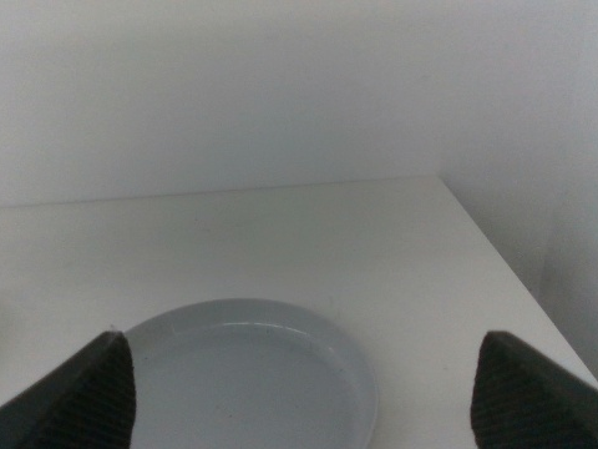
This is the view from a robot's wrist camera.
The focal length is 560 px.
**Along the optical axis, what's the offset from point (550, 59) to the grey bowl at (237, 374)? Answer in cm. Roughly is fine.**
-25 centimeters

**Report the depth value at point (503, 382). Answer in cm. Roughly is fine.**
11 centimeters

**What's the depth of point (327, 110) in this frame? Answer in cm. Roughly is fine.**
62 centimeters

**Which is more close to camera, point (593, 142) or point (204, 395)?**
Point (204, 395)

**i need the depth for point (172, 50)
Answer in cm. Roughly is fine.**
57 centimeters

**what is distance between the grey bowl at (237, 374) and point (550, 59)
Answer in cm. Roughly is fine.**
48 centimeters

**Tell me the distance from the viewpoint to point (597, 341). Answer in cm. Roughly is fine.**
61 centimeters

